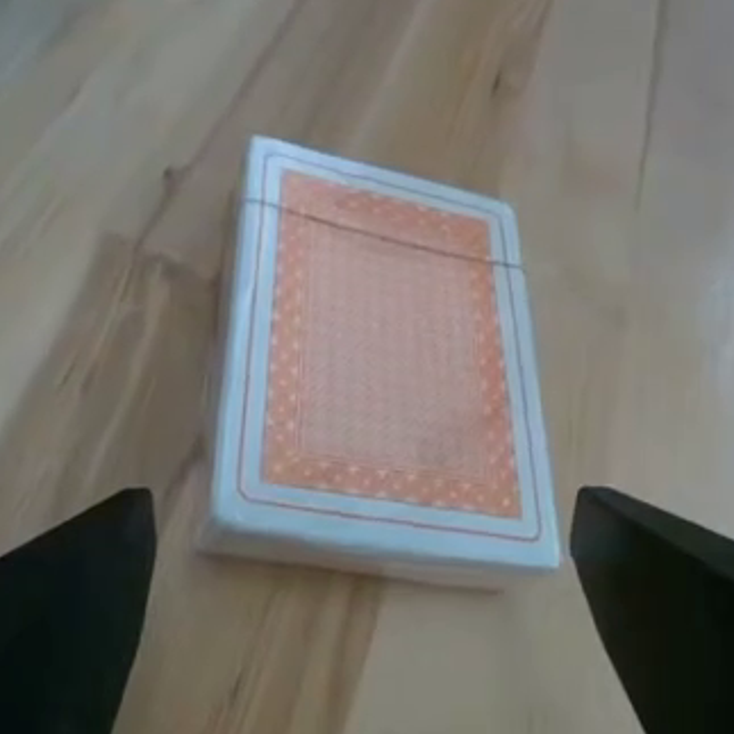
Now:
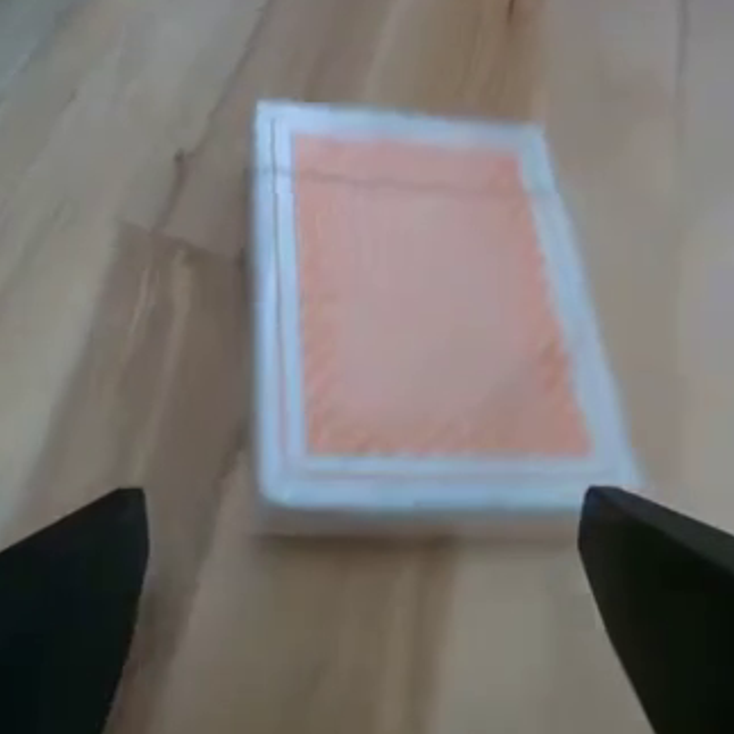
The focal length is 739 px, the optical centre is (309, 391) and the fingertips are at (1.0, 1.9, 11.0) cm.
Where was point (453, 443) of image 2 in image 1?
[397, 487]
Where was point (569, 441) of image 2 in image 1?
[501, 500]
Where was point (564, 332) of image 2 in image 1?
[510, 398]
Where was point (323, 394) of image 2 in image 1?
[282, 426]
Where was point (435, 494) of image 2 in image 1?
[374, 532]
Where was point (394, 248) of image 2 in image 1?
[365, 296]
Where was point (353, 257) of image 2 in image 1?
[326, 299]
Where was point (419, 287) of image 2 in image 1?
[383, 336]
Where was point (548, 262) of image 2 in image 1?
[503, 330]
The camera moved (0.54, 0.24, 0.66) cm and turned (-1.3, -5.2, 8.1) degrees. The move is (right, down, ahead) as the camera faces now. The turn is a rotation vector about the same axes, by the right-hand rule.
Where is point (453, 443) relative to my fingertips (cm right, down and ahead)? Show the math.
Same point in image 1: (397, 487)
Lens distortion: small
With the camera's turn undone = (397, 487) rotated by (1.3, 5.2, -8.1) degrees = (477, 453)
Parallax in x = 477 - 453 = 24 px
Pixels from centre = 477 - 309 = 168 px
Depth = (focal length * move right - pixels from centre * move ahead) / parallax = (739 * 0.54 - 168 * 0.66) / 24 = (399.06 - 110.88) / 24 = 288.18 / 24 = 12.0 cm
Right of the camera = (x - centre x) * depth / focal length = (453 - 309) * 12.0 / 739 = 2.3 cm
Down from the camera = (y - centre y) * depth / focal length = (443 - 391) * 12.0 / 739 = 0.8 cm
Offset = (right, down, depth) - fingertips = (2.3, 0.8, 12.0) - (1.0, 1.9, 11.0) = (1.3, -1.1, 1.0) cm
Between the fingers? maybe
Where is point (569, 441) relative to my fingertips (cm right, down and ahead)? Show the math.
Same point in image 1: (501, 500)
Lens distortion: small
With the camera's turn undone = (501, 500) rotated by (1.3, 5.2, -8.1) degrees = (586, 452)
Parallax in x = 586 - 569 = 17 px
Pixels from centre = 586 - 309 = 277 px
Depth = (focal length * move right - pixels from centre * move ahead) / parallax = (739 * 0.54 - 277 * 0.66) / 17 = (399.06 - 182.82) / 17 = 216.24 / 17 = 12.7 cm
Right of the camera = (x - centre x) * depth / focal length = (569 - 309) * 12.7 / 739 = 4.5 cm
Down from the camera = (y - centre y) * depth / focal length = (441 - 391) * 12.7 / 739 = 0.9 cm
Offset = (right, down, depth) - fingertips = (4.5, 0.9, 12.7) - (1.0, 1.9, 11.0) = (3.5, -1.0, 1.7) cm
Between the fingers? no
